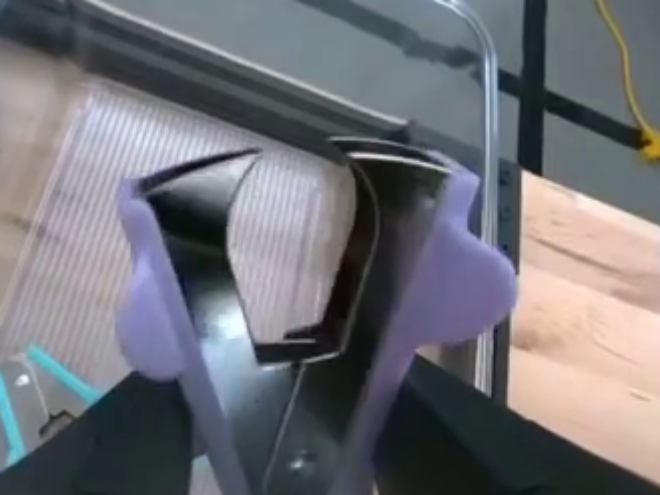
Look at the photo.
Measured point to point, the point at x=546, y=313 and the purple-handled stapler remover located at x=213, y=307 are 28.7 cm apart.
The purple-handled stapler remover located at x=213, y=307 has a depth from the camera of 7.8 cm.
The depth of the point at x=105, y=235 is 25.7 cm.
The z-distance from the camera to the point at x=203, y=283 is 7.6 cm.
